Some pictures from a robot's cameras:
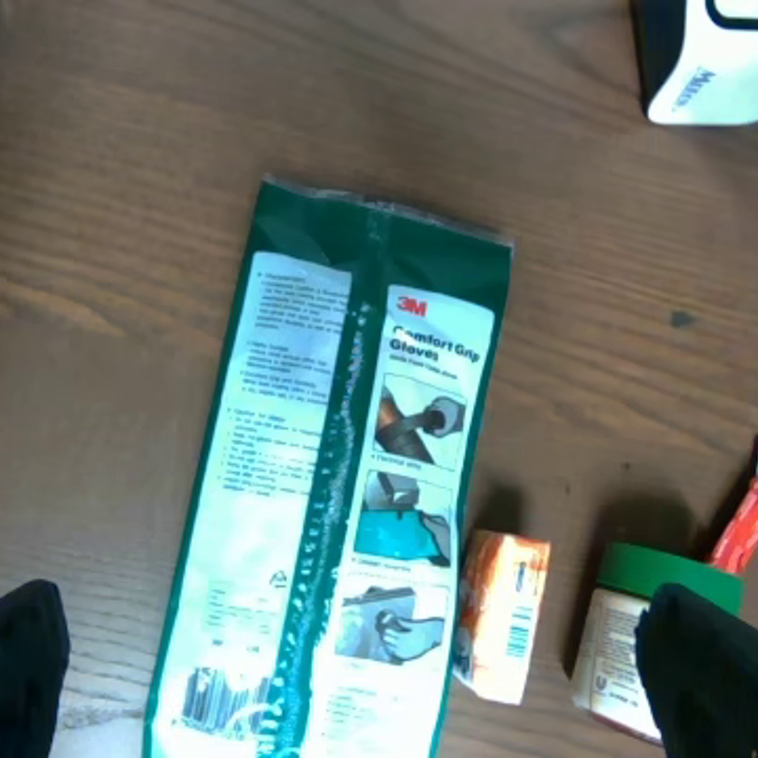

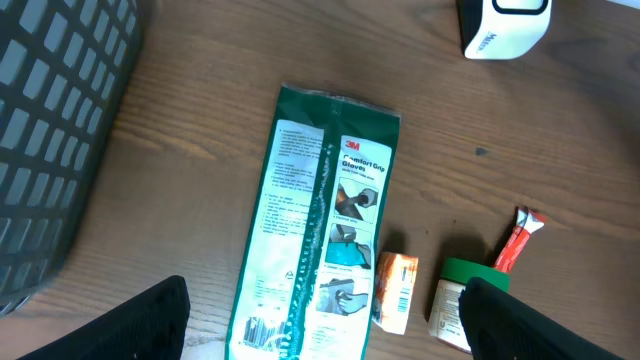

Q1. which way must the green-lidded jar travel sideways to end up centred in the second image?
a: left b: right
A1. a

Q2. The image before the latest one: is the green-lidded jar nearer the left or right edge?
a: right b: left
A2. a

